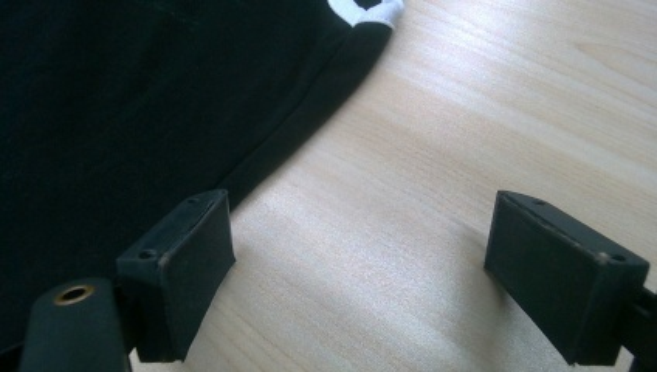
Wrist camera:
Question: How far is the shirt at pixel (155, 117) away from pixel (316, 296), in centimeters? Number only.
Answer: 9.5

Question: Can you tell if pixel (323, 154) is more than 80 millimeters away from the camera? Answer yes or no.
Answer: yes

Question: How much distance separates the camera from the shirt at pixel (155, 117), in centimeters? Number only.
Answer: 13.4

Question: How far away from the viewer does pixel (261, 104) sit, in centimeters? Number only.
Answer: 14.3

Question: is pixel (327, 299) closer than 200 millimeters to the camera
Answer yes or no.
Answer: yes

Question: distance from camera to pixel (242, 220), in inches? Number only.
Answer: 4.6

